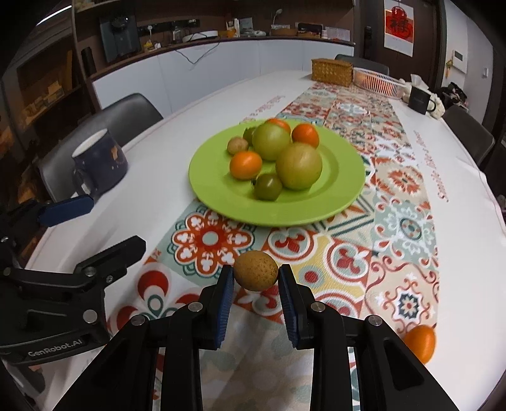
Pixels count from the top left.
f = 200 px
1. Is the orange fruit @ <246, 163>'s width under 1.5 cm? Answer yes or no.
No.
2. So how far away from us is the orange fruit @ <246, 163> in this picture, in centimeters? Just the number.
20.6
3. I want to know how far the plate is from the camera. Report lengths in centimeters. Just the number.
19.5
